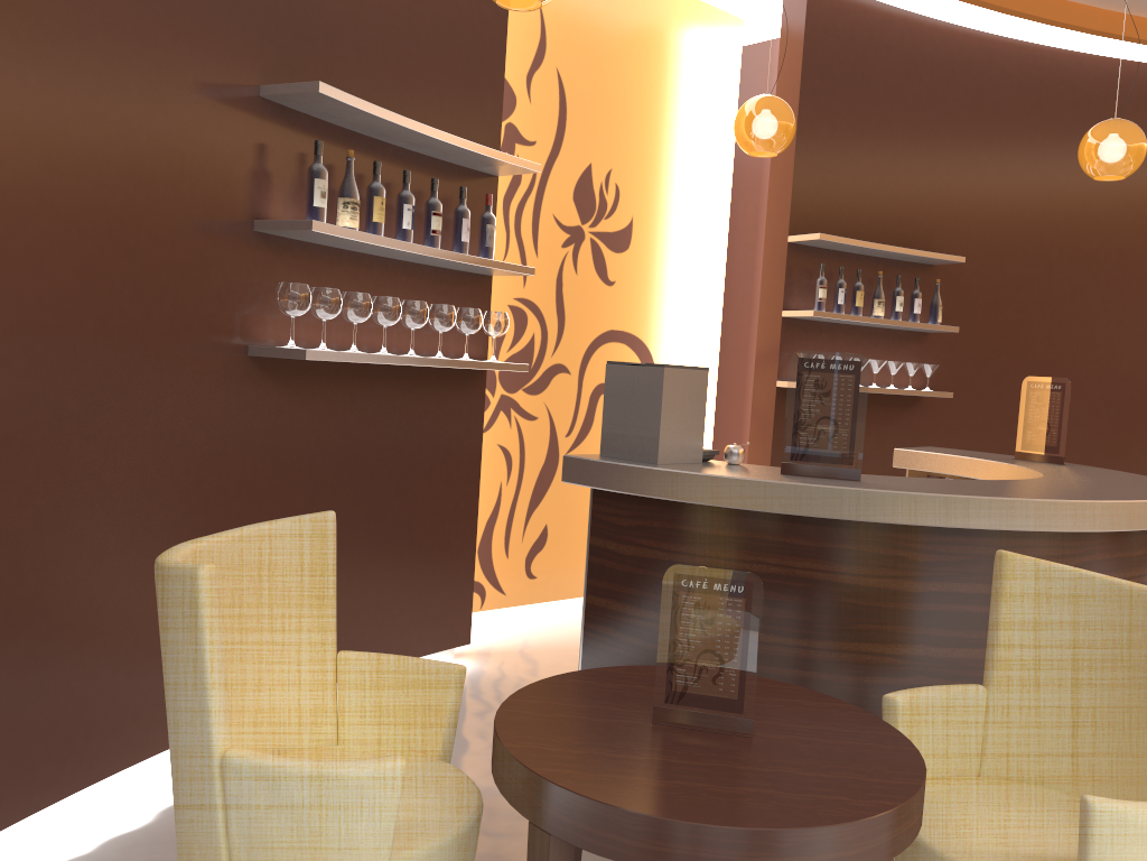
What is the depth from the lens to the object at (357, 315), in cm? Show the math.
Edges: (359, 291), (353, 352)
Real size across the view ≈ 22.6 cm
Size in pixels = √((359 − 353)² + (352 − 291)²) = 61 px
Focal length ≈ 990 px
Depth = focal length × real size / size in pixels = 990 × 22.6 / 61 = 366.8 cm
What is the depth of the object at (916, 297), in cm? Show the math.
Edges: (918, 278), (913, 322)
Real size across the view ≈ 28.7 cm
Size in pixels = √((918 − 913)² + (322 − 278)²) = 44 px
Depth = focal length × real size / size in pixels = 990 × 28.7 / 44 = 645.8 cm
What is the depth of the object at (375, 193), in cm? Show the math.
Edges: (377, 160), (374, 234)
Real size across the view ≈ 27.7 cm
Size in pixels = √((377 − 374)² + (234 − 160)²) = 74 px
Depth = focal length × real size / size in pixels = 990 × 27.7 / 74 = 370.6 cm
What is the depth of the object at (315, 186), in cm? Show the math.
Edges: (319, 140), (315, 220)
Real size across the view ≈ 27.6 cm
Size in pixels = √((319 − 315)² + (220 − 140)²) = 80 px
Depth = focal length × real size / size in pixels = 990 × 27.6 / 80 = 341.6 cm
